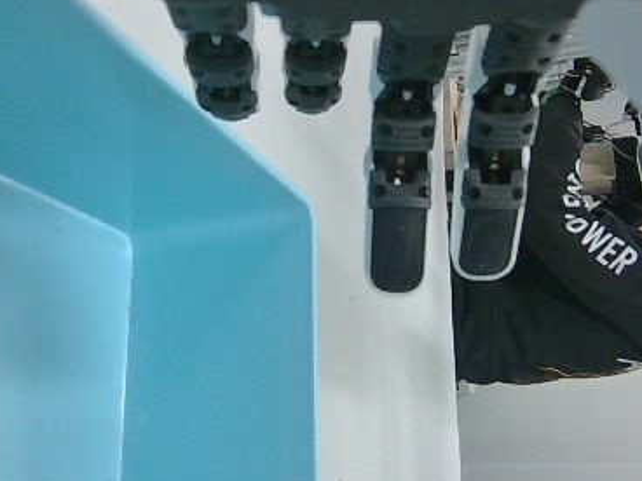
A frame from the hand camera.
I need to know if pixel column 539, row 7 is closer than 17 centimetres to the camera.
Yes.
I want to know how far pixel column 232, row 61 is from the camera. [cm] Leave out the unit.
19.9
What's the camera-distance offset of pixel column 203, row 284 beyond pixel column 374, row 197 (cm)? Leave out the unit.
16.6
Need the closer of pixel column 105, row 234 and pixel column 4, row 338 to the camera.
pixel column 4, row 338
